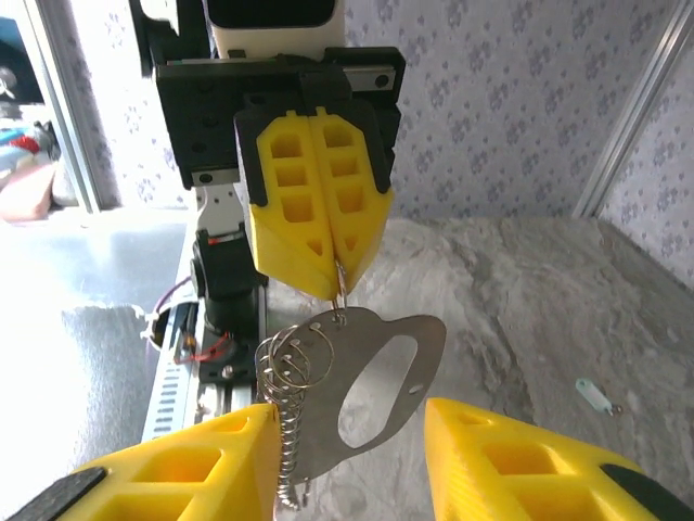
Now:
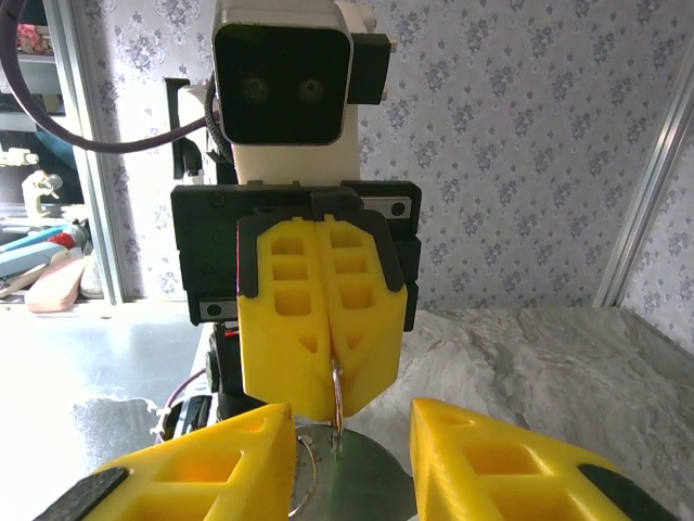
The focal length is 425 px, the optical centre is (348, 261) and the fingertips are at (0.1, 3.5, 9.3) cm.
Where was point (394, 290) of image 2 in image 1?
[382, 191]
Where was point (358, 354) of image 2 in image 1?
[355, 255]
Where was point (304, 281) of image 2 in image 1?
[305, 186]
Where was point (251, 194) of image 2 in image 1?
[238, 79]
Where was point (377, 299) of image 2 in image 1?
[368, 201]
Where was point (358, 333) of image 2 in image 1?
[354, 235]
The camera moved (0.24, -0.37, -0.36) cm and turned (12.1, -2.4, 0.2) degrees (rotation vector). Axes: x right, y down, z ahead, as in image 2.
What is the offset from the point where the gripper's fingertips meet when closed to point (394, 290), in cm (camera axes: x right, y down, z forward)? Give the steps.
In image 1: (382, 191)
Lens distortion: small
Corrected for the turn = (382, 191) rotated by (-12.1, 2.4, -0.2) degrees = (399, 281)
Shift in y = 281 - 290 = -9 px, too small to triangulate
Depth ≈ 12.8 cm
Right of the camera = (x - centre x) * depth / focal length = (394 - 348) * 12.8 / 425 = 1.4 cm
Down from the camera = (y - centre y) * depth / focal length = (290 - 261) * 12.8 / 425 = 0.9 cm
From the fingertips = (right, down, depth) - fingertips = (1.4, 0.9, 12.8) - (0.1, 3.5, 9.3) = (1.3, -2.6, 3.5) cm
Between the fingers? no
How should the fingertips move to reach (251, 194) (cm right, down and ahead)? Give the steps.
In image 1: (238, 79)
Lens distortion: too large to triangulate
Depth ≈ 15.8 cm
Right of the camera = (x - centre x) * depth / focal length = (251 - 348) * 15.8 / 425 = -3.6 cm
Down from the camera = (y - centre y) * depth / focal length = (194 - 261) * 15.8 / 425 = -2.5 cm
From the fingertips = (right, down, depth) - fingertips = (-3.6, -2.5, 15.8) - (0.1, 3.5, 9.3) = (-3.7, -6.0, 6.5) cm
Between the fingers? no
